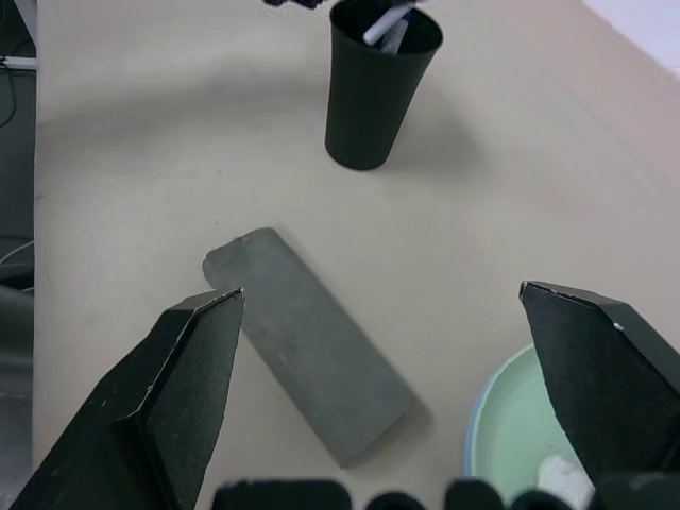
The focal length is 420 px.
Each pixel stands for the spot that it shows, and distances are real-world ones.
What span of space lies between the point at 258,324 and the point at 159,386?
7.78 inches

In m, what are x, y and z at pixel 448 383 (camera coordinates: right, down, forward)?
(0.075, 0.083, 0.273)

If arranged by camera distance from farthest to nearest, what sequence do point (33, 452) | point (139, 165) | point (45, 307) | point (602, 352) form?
1. point (139, 165)
2. point (45, 307)
3. point (33, 452)
4. point (602, 352)

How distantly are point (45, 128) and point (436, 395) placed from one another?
38.6 centimetres

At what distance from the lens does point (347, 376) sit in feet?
0.805

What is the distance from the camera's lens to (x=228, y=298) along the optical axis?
0.097 meters

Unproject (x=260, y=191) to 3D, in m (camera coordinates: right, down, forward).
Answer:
(-0.060, -0.052, 0.343)

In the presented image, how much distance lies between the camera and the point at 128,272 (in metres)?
0.290

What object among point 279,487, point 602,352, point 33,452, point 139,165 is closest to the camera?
point 279,487

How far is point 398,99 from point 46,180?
285 millimetres

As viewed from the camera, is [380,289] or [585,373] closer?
[585,373]

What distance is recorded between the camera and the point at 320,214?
338mm

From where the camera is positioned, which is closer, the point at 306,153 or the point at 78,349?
the point at 78,349

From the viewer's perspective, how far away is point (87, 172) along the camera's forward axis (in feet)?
1.101

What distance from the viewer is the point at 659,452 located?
0.063 m

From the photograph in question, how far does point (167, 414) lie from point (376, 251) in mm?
269

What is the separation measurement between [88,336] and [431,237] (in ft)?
0.844

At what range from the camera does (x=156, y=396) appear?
0.062m

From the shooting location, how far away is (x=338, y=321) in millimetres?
269

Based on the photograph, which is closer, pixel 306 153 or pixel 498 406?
pixel 498 406

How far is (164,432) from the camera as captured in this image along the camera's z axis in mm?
63

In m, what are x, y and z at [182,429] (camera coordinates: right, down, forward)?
(-0.025, 0.029, 0.069)

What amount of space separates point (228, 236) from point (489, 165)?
0.257 meters
